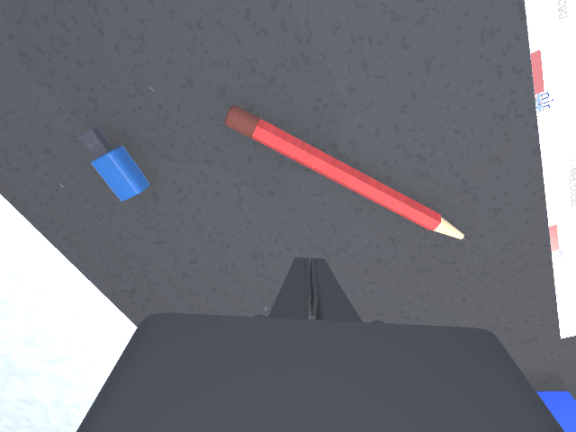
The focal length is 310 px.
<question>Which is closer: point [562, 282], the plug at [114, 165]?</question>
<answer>the plug at [114, 165]</answer>
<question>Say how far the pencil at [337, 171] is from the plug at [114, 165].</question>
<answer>10.6 cm</answer>
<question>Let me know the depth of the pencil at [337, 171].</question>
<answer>14.6 cm</answer>
